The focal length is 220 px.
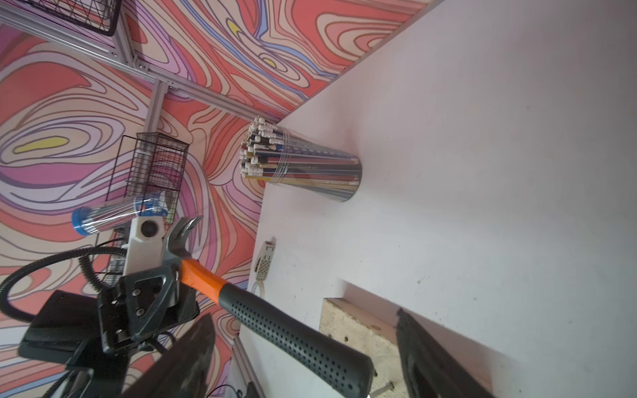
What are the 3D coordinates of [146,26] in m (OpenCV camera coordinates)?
(-0.395, -0.367, 0.492)

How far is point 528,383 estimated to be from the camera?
18.6cm

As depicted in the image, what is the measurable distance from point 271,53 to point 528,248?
56.1cm

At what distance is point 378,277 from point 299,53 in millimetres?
468

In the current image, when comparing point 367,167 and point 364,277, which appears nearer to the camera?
point 364,277

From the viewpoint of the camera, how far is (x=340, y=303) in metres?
0.339

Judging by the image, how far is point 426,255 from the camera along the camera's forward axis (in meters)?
0.272

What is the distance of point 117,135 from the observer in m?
0.572

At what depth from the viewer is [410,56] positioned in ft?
1.159

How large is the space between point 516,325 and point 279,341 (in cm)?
19.9

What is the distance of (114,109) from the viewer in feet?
1.868

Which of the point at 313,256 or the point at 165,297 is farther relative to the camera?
the point at 313,256

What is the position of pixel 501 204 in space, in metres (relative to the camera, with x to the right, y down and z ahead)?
(0.173, 0.005, 0.222)

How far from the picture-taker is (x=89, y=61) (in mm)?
540

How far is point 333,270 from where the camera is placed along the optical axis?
406 millimetres

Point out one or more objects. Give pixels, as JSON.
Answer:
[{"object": "handle", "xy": [292, 331]}]

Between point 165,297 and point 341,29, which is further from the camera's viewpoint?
point 341,29

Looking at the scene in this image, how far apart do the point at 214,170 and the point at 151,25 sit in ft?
1.210
